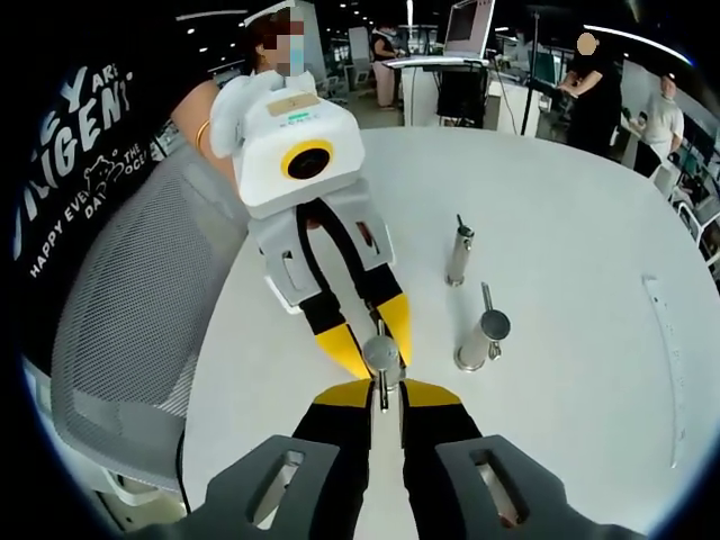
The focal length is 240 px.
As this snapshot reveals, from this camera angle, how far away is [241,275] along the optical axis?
0.828 ft

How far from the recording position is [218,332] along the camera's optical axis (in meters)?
0.21

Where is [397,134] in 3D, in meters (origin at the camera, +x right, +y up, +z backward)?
(0.049, 0.299, -0.442)

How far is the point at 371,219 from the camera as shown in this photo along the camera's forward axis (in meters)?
0.16

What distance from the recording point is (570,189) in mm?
294

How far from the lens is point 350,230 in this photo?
15.1cm

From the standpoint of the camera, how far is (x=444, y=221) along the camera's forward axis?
266 mm

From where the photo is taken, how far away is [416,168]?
0.34m

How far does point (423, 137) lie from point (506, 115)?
5.681 ft

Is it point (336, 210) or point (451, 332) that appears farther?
point (451, 332)

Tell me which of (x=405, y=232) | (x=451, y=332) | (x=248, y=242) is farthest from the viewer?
(x=248, y=242)

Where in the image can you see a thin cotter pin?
(384, 389)

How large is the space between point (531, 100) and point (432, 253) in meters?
2.04

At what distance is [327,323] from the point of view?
135 millimetres

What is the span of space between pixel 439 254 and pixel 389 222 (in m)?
0.07

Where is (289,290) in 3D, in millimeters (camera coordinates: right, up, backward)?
(-50, -9, -135)

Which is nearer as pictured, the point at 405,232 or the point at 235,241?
the point at 405,232

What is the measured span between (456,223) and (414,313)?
0.13m
